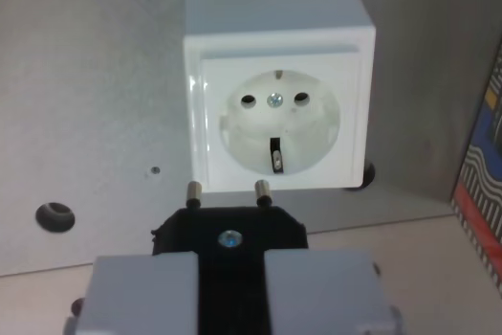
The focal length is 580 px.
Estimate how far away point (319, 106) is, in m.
0.20
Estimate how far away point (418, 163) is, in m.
0.26
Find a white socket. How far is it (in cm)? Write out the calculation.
Pixel: (279, 56)
Opposite edges: (187, 92), (369, 84)
Size in pixels = sqrt((369 - 187)**2 + (92 - 84)**2) = 182 px
Real size ~ 5.9 cm
Distance from the camera = focal length * real size / size in pixels = 580 * 5.9 / 182 = 18.8 cm
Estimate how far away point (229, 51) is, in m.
0.18
